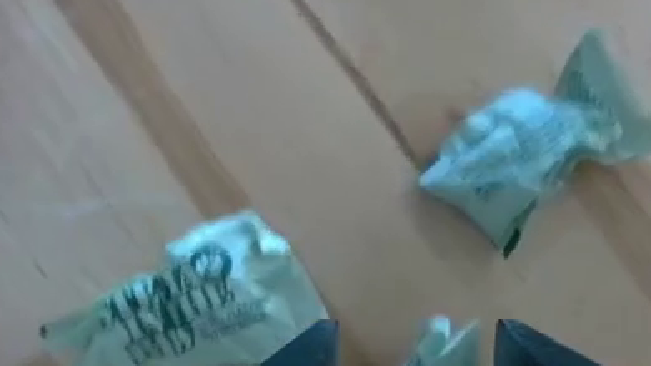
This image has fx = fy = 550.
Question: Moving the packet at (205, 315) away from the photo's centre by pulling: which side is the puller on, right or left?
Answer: Left

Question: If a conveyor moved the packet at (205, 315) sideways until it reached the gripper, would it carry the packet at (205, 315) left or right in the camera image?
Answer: Right

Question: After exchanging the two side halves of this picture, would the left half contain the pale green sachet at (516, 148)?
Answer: Yes

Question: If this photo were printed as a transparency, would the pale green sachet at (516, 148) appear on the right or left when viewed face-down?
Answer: Left

